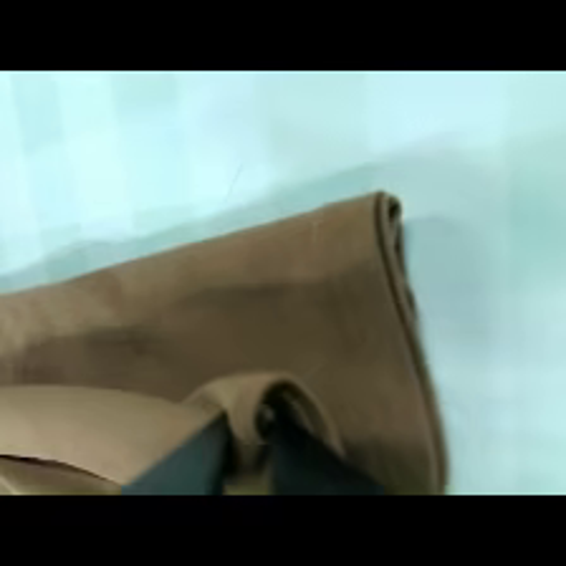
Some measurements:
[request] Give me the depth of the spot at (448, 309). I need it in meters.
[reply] 0.177 meters from the camera.
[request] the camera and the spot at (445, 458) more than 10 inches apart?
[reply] No.
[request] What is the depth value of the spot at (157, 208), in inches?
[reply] 9.8 inches, roughly.
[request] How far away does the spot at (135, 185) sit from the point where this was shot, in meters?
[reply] 0.256 meters, roughly.
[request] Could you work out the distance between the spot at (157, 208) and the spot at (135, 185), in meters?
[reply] About 0.017 meters, straight-line.
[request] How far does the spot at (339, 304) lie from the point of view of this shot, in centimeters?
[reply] The spot at (339, 304) sits about 18.9 centimeters away.
